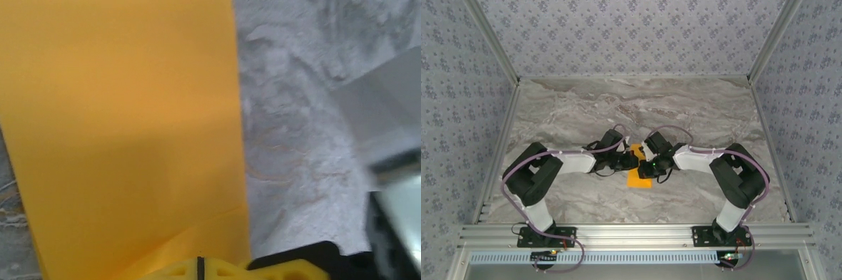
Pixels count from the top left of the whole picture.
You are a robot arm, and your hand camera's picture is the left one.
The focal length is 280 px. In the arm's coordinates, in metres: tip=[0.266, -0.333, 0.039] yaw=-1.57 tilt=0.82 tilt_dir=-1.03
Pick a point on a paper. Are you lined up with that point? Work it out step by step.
Paper: pixel (122, 127)
Going straight down, the gripper lands at: (160, 256)
Gap right in the image ~ -0.015 m
Gap up in the image ~ 0.049 m
Image right, in the arm's axes = (cos(yaw), sin(yaw)) = (cos(-1.57), sin(-1.57)) = (0.001, -1.000)
Image up, in the arm's axes = (-sin(yaw), cos(yaw)) = (1.000, 0.001)
Move = gap right * image right + gap up * image up = -0.015 * (0.001, -1.000) + 0.049 * (1.000, 0.001) = (0.049, 0.015) m
Goal = tip + move = (0.266, -0.333) + (0.049, 0.015) = (0.315, -0.318) m
Length of the move = sqrt(0.049**2 + 0.015**2) = 0.051 m
Lined up (within 0.02 m)? 0.051 >= 0.02, so no
